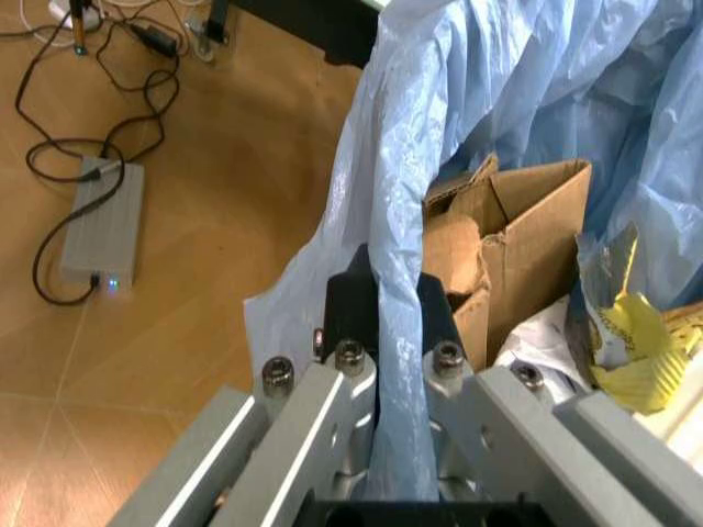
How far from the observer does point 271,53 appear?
1.450 meters

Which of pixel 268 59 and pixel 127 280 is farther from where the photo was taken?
pixel 268 59

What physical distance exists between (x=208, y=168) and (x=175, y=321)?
395mm

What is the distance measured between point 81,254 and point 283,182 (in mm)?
591

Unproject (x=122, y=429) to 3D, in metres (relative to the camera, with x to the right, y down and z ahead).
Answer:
(-0.472, 0.255, 0.735)

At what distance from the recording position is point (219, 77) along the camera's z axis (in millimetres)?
1261

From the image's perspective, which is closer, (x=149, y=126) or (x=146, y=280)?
(x=146, y=280)

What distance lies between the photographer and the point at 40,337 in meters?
0.734

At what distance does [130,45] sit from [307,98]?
2.029 ft

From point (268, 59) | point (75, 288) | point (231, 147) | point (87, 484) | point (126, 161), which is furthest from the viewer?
point (268, 59)

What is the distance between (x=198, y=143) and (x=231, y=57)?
1.233 ft

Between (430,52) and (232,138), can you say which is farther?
(232,138)

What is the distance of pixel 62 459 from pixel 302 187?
83.6cm

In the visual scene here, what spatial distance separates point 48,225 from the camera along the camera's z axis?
2.707 feet

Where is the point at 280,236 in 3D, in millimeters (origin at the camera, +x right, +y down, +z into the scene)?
(-210, -71, 1104)

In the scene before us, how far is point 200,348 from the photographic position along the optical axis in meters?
0.866

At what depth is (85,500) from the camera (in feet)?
2.195

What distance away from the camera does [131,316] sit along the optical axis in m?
0.827

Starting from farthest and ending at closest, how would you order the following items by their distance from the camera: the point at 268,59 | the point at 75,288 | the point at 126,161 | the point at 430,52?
1. the point at 268,59
2. the point at 126,161
3. the point at 75,288
4. the point at 430,52

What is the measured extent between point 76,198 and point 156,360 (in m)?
0.355

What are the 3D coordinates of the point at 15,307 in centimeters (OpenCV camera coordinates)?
(-69.7, 6.4, 73.6)

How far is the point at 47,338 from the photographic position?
74.0cm

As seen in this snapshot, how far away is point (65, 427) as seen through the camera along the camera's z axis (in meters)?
0.697
